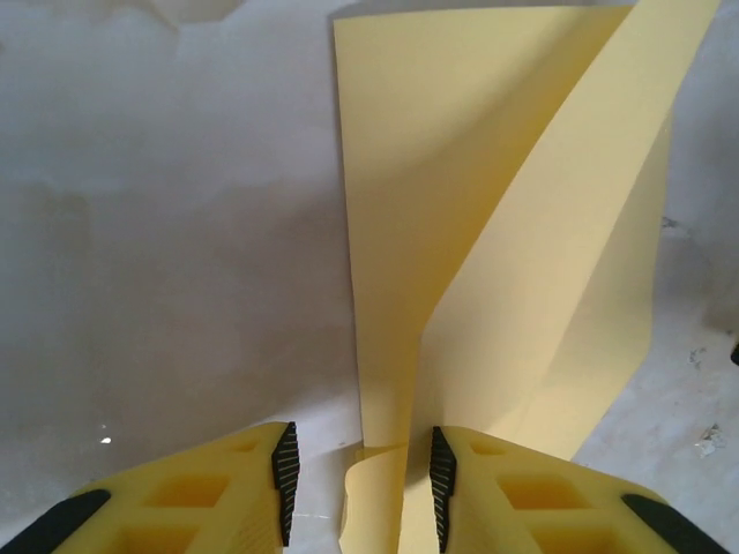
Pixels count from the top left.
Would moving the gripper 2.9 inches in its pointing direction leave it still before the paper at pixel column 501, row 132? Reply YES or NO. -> NO
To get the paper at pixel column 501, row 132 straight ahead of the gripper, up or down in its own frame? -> Up
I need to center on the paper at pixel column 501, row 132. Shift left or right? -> Right
